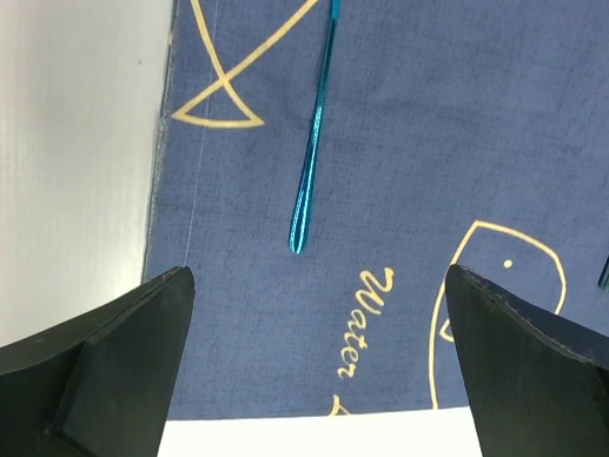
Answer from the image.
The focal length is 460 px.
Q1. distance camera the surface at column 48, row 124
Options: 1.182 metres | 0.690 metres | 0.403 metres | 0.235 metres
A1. 0.235 metres

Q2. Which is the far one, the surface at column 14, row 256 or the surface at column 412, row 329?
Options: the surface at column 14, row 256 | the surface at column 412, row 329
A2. the surface at column 412, row 329

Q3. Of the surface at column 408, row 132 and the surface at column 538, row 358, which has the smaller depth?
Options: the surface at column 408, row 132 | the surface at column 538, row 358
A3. the surface at column 538, row 358

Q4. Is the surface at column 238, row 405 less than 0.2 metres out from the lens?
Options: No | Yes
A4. No

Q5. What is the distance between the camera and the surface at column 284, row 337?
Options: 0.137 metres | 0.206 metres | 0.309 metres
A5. 0.309 metres

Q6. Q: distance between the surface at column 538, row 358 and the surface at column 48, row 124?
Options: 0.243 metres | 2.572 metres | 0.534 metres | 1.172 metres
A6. 0.243 metres

